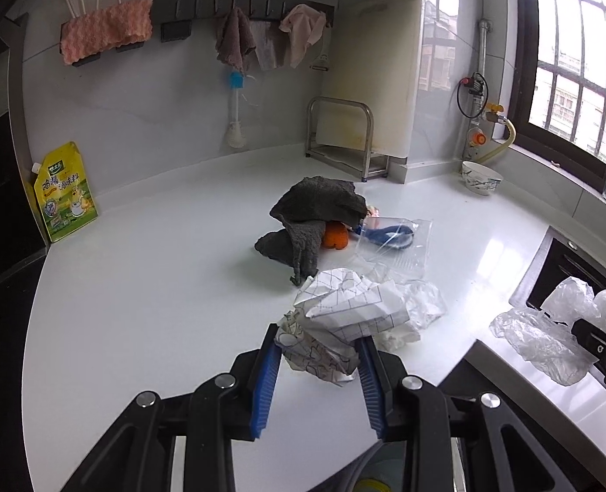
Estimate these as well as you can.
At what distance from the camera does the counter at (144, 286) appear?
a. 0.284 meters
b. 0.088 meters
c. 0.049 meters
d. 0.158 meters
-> a
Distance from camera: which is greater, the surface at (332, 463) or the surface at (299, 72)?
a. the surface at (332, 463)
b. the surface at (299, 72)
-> b
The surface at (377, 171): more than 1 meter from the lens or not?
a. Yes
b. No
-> b
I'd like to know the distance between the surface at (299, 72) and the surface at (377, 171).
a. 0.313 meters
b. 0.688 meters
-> a
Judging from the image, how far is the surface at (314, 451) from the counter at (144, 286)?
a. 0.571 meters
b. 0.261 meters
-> b
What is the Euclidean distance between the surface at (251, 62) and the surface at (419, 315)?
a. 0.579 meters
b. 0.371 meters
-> a
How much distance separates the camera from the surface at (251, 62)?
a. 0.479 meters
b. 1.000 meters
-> a
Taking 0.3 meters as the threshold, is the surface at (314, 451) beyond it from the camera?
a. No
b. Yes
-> a
